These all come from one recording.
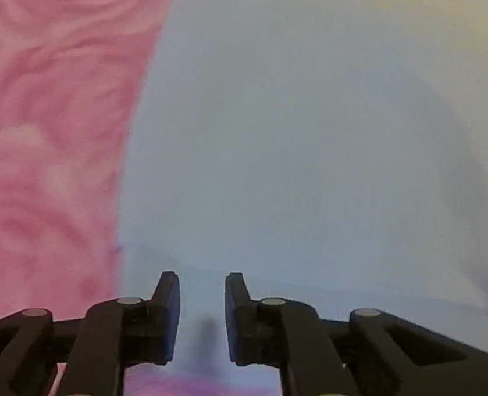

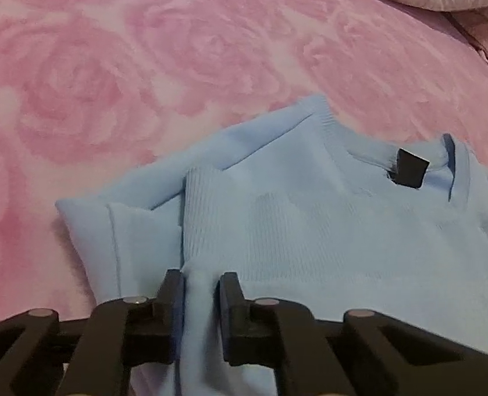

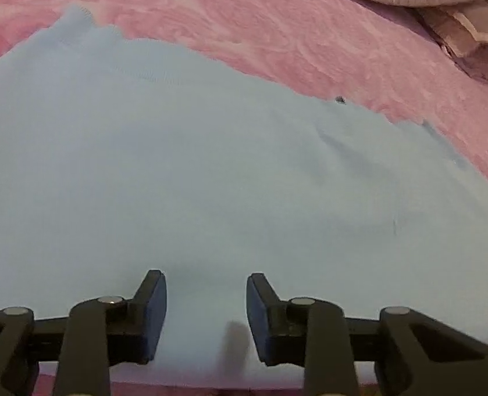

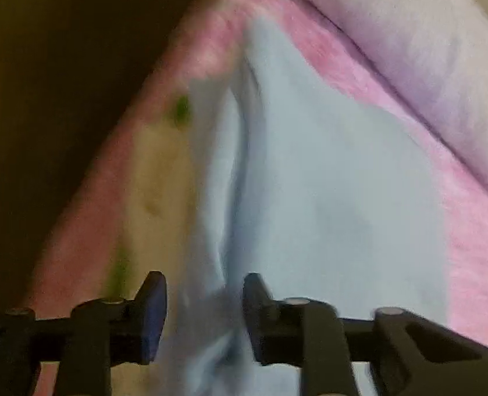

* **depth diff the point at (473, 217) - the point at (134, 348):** 20.4 inches
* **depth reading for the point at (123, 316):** 3.8 inches
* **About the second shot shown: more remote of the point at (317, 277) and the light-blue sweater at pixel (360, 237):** the light-blue sweater at pixel (360, 237)
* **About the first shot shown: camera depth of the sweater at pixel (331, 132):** 10.2 inches
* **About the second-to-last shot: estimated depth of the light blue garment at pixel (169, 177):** 8.8 inches
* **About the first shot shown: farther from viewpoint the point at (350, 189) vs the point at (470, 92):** the point at (470, 92)
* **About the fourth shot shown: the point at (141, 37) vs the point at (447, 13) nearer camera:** the point at (447, 13)
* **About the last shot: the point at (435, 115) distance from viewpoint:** 25.3 inches
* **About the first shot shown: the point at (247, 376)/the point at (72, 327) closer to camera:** the point at (72, 327)
